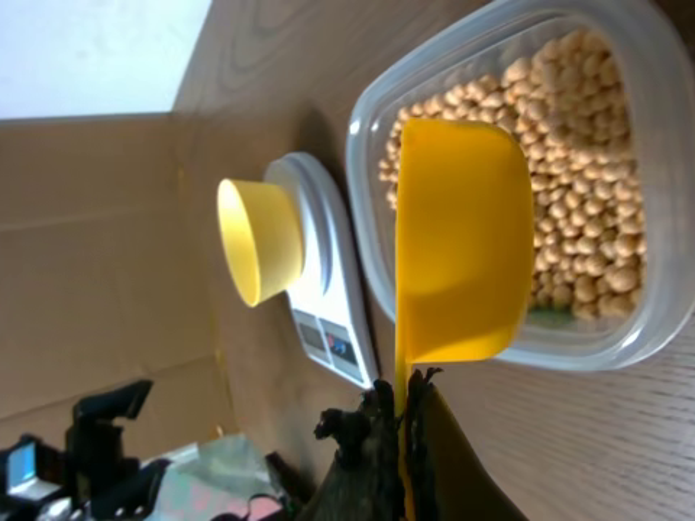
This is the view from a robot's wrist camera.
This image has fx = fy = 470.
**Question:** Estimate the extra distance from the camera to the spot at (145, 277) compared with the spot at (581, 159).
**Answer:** The spot at (145, 277) sits 99.8 cm further back.

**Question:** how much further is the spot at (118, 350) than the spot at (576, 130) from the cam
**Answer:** Estimated 97.9 cm.

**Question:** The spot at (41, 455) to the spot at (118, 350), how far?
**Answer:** Approximately 67.5 cm.

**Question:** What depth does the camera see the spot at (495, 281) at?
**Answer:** About 9.8 cm from the camera.

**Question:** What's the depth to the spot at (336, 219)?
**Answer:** Maybe 40.1 cm.

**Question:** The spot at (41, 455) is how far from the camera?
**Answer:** Roughly 49.2 cm.

